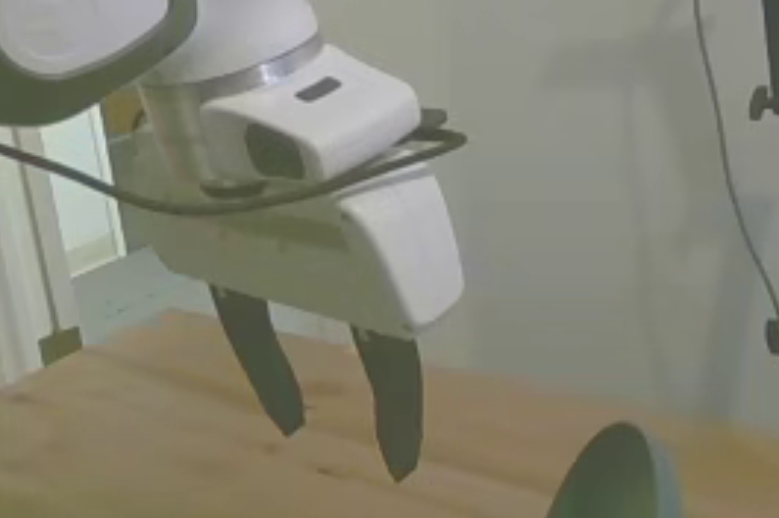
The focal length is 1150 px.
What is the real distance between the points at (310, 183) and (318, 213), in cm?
2.7
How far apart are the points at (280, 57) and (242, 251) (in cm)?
11.3
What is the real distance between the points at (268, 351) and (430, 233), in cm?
16.4
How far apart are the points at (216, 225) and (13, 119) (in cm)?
15.0
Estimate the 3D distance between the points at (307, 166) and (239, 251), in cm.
10.9
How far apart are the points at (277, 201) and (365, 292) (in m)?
0.059
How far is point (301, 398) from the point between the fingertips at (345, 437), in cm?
4.2
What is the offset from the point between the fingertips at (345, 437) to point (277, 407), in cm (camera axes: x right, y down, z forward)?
-3.7, -1.2, 2.0
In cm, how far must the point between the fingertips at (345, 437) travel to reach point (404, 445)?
5.0
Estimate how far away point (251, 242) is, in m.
0.555
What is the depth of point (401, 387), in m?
0.551
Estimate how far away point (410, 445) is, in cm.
57.0
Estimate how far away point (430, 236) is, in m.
0.491
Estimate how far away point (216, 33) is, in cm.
48.6
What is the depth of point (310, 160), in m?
0.469
